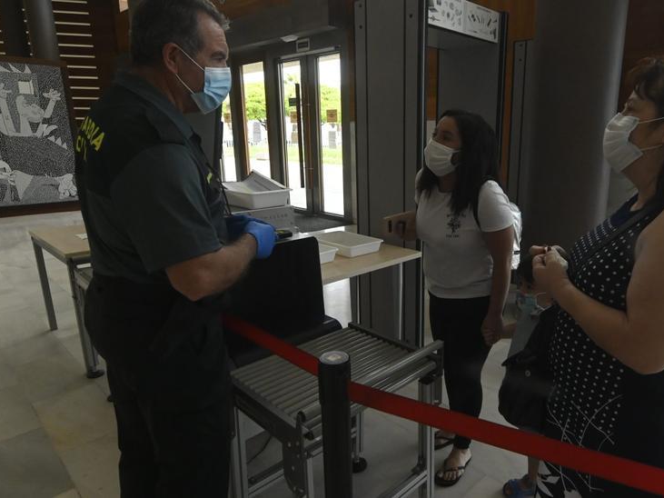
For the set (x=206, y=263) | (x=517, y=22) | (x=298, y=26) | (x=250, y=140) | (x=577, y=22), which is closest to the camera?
(x=206, y=263)

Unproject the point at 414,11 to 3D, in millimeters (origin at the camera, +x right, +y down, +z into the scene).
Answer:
(400, -1127, 2395)

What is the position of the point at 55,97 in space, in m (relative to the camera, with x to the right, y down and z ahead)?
(-3.90, -2.19, 8.15)

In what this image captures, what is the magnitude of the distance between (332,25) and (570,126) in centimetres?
330

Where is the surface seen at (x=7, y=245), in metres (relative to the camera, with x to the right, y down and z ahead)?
(-3.59, -0.04, 6.48)

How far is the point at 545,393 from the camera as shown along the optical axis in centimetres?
122

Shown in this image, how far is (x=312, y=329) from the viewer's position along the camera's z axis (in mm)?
1916

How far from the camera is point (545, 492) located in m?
1.31

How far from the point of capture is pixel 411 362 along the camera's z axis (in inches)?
63.0

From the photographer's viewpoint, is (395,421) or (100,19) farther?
(100,19)

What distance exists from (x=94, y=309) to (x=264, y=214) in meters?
1.14

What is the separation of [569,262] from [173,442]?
1.11 metres

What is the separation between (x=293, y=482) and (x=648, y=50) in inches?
141

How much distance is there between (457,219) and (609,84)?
1.98 meters

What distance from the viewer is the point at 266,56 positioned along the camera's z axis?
288 inches

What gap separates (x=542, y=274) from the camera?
108 cm

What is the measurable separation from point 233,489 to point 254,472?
0.46m

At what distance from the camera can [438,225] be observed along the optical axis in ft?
6.27

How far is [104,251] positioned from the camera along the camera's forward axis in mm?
1343

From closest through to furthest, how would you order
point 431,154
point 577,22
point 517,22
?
point 431,154 → point 577,22 → point 517,22

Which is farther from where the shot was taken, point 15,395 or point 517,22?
point 517,22

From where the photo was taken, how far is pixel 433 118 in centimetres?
470

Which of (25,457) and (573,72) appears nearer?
(25,457)
